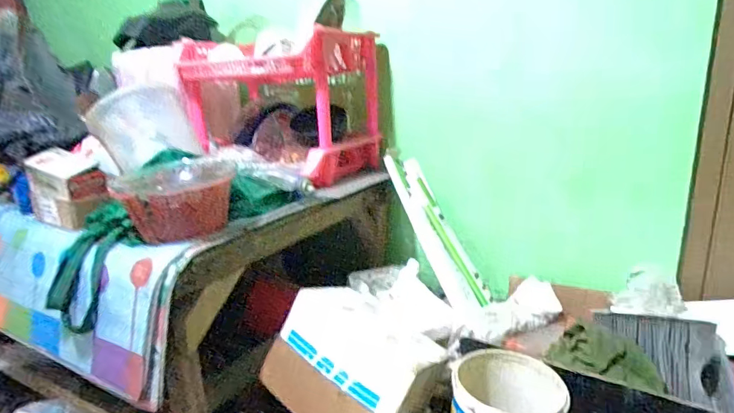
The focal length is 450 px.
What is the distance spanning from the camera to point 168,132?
1037mm

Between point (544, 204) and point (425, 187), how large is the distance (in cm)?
29.8

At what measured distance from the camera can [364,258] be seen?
3.988 feet

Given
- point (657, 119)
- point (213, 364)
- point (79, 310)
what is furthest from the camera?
point (657, 119)

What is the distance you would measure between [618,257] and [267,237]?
795mm

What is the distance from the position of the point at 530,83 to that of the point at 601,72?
15.3cm

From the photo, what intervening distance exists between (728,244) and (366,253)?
81.0 centimetres

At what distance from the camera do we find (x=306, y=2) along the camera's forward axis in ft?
4.842

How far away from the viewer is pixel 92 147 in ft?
3.100

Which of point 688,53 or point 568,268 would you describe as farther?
point 568,268

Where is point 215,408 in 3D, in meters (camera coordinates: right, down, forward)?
(-0.283, 0.377, 0.838)

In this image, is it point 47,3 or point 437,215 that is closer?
point 437,215

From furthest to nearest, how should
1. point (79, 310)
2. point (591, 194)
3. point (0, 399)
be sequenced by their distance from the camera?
point (0, 399) → point (591, 194) → point (79, 310)

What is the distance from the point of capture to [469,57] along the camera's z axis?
1132 millimetres

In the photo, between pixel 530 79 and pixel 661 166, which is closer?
pixel 661 166

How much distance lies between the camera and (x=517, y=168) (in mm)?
1142

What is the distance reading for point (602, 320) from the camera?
855 millimetres

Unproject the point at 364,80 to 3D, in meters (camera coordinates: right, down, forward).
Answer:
(-0.007, -0.341, 1.216)

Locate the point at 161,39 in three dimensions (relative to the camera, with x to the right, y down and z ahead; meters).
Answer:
(-0.512, -0.416, 1.118)

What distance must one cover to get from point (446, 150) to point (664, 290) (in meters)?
0.583

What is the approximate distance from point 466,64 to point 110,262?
0.908 metres

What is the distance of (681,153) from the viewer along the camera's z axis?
93.6 centimetres

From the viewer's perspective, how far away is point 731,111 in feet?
2.952
